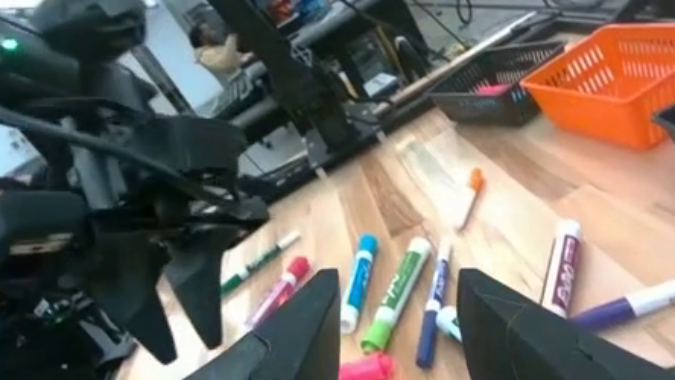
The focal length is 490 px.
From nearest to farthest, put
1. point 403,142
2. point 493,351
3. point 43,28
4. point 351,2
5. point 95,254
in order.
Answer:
point 493,351
point 95,254
point 43,28
point 403,142
point 351,2

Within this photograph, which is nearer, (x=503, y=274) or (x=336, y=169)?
(x=503, y=274)

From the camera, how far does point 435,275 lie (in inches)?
15.39

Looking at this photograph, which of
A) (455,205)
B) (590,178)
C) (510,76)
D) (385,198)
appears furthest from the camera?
(510,76)

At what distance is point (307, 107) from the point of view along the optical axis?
73.1cm

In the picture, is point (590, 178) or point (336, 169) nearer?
point (590, 178)

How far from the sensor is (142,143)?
0.971 ft

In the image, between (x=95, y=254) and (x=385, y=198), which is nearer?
(x=95, y=254)

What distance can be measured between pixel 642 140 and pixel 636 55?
0.138m

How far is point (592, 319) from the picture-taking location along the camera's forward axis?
275mm

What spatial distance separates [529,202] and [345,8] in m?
0.910

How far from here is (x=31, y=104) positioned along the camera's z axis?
0.299 meters

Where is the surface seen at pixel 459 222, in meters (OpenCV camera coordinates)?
(0.111, 0.030, 0.442)

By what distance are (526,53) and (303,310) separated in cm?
59.2

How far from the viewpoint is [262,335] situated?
7.3 cm

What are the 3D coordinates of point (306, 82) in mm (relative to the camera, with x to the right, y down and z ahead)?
(-44, -153, 711)

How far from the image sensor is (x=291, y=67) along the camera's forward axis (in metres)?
0.691

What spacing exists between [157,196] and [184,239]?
40 mm

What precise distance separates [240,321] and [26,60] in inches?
12.68

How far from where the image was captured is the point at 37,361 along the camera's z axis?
0.818 m

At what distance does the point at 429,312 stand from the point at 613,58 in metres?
0.340

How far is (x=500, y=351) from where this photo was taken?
8.0cm

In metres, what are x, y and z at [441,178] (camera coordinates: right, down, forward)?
(0.114, -0.012, 0.538)
